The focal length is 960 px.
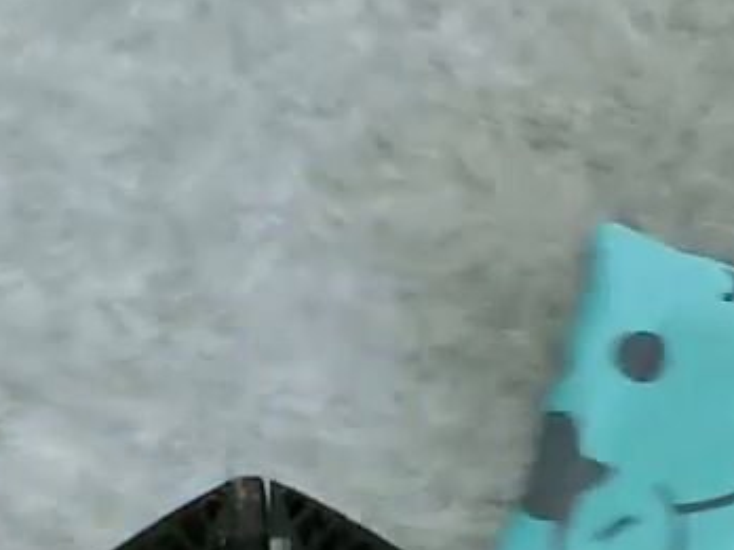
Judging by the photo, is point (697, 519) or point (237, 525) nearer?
point (237, 525)

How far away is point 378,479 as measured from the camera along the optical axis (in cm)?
19.2

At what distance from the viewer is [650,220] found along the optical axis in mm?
202

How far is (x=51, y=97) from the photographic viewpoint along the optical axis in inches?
7.20

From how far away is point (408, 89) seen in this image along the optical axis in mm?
195

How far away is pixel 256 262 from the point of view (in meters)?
0.19

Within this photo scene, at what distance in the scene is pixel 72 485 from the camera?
182mm

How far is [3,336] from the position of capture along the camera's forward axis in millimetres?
179

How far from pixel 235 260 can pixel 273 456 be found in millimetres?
40

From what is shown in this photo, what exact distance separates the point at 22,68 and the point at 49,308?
0.05m

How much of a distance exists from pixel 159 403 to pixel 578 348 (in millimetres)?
83

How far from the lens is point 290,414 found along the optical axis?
0.19m

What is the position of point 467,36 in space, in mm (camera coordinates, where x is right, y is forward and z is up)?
(20, 196, 47)

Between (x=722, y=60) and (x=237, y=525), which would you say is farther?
(x=722, y=60)

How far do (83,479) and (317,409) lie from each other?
48 millimetres

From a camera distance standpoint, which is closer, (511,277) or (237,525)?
(237,525)

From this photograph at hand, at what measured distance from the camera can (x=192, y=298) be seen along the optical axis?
185mm

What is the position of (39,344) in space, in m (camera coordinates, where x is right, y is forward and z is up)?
(-0.063, 0.180, -0.013)

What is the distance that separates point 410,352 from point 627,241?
47 millimetres

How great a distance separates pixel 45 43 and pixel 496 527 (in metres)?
0.13

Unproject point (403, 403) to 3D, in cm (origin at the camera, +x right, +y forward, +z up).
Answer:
(0.7, 19.3, -2.6)
